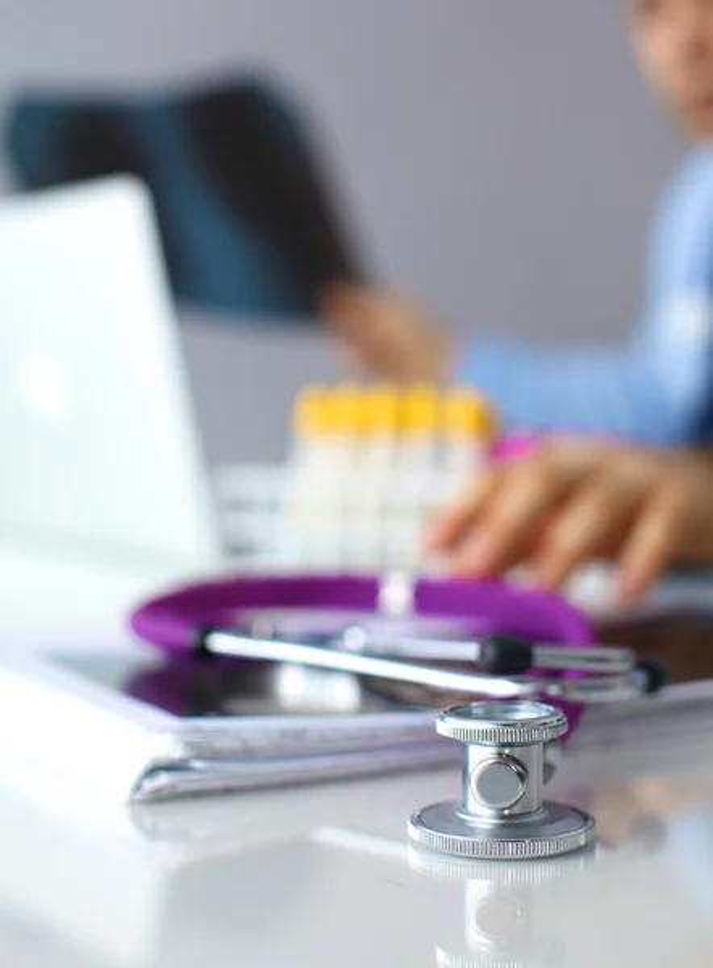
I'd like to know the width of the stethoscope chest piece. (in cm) 4.1 cm
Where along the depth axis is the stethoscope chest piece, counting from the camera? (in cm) 45.8 cm
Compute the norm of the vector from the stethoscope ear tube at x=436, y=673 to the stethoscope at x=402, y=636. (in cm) 9.2 cm
